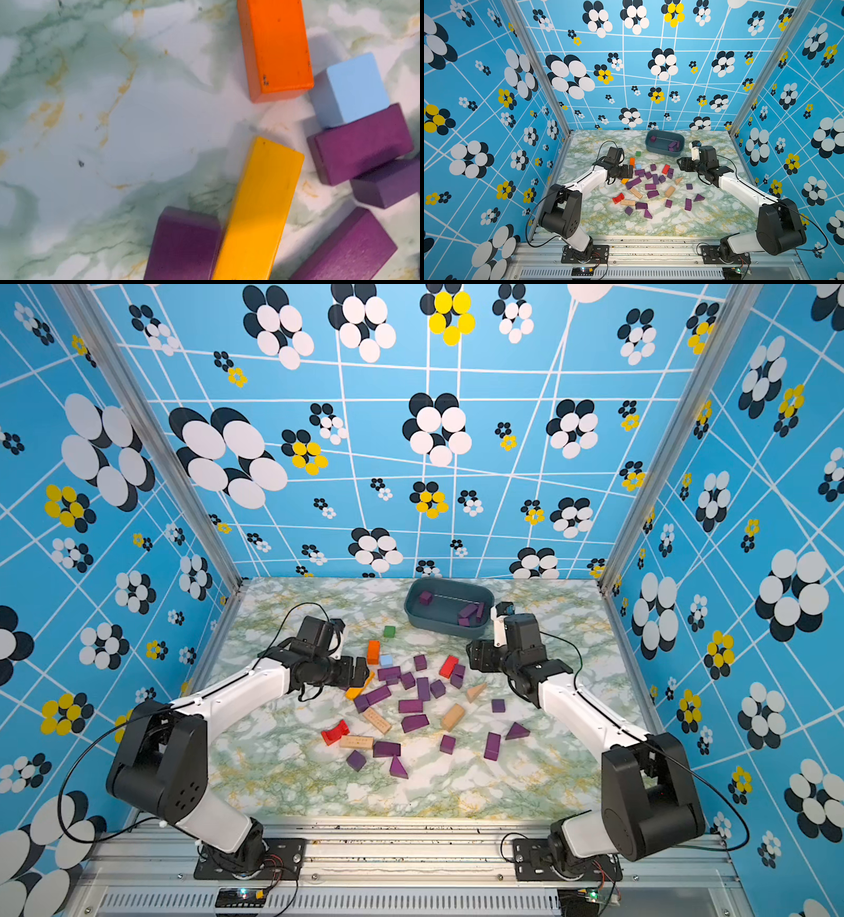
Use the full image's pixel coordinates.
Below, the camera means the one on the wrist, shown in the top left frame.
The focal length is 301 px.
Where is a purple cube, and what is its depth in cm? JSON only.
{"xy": [183, 249], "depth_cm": 13.8}
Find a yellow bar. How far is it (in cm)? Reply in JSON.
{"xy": [251, 233], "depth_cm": 15.9}
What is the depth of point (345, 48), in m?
0.196
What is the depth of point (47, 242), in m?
0.151
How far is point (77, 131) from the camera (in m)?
0.157
